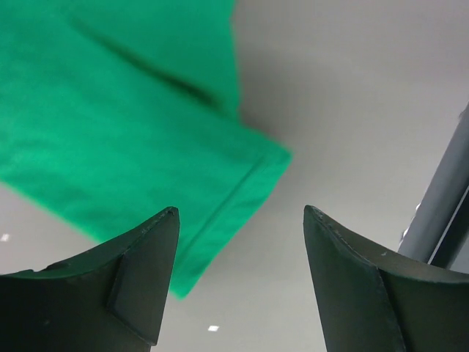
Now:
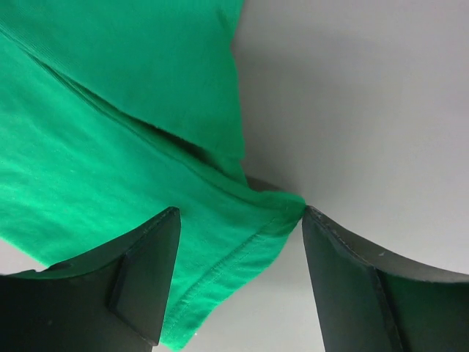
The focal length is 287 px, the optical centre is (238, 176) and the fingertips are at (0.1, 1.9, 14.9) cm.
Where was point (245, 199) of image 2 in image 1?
[240, 137]
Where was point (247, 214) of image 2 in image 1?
[241, 152]
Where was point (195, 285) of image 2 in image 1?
[197, 236]
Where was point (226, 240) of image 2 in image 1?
[224, 183]
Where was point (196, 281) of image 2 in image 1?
[198, 232]
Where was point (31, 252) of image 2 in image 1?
[57, 210]
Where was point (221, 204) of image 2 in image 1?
[220, 146]
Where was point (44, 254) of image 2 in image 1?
[67, 212]
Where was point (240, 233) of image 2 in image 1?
[236, 175]
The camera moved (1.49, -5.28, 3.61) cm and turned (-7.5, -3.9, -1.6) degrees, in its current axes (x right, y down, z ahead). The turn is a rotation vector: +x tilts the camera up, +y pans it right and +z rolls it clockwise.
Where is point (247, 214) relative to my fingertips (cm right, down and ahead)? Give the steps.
Match in image 1: (241, 152)
Lens distortion: small
With the camera's turn undone = (241, 152) rotated by (7.5, 3.9, 1.6) degrees = (262, 114)
Parallax in y = 114 - 214 = -100 px
Pixels from centre = 114 - 176 = -62 px
Depth = (focal length * move down - pixels from centre * move ahead) / parallax = (287 * (-5.28) - (-62) * 3.61) / (-100) = (-1515.36 - (-223.82)) / (-100) = -1291.54 / (-100) = 12.9 cm
Right of the camera = (x - centre x) * depth / focal length = (247 - 238) * 12.9 / 287 = 0.4 cm
Down from the camera = (y - centre y) * depth / focal length = (214 - 176) * 12.9 / 287 = 1.7 cm
From the fingertips = (right, down, depth) - fingertips = (0.4, 1.7, 12.9) - (0.1, 1.9, 14.9) = (0.3, -0.2, -2.0) cm
Between the fingers? maybe
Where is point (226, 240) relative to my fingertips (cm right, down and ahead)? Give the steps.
Match in image 1: (224, 183)
Lens distortion: small
With the camera's turn undone = (224, 183) rotated by (7.5, 3.9, 1.6) degrees = (244, 145)
Parallax in y = 145 - 240 = -95 px
Pixels from centre = 145 - 176 = -31 px
Depth = (focal length * move down - pixels from centre * move ahead) / parallax = (287 * (-5.28) - (-31) * 3.61) / (-95) = (-1515.36 - (-111.91)) / (-95) = -1403.45 / (-95) = 14.8 cm
Right of the camera = (x - centre x) * depth / focal length = (226 - 238) * 14.8 / 287 = -0.6 cm
Down from the camera = (y - centre y) * depth / focal length = (240 - 176) * 14.8 / 287 = 3.3 cm
From the fingertips = (right, down, depth) - fingertips = (-0.6, 3.3, 14.8) - (0.1, 1.9, 14.9) = (-0.7, 1.4, -0.1) cm
Between the fingers? yes
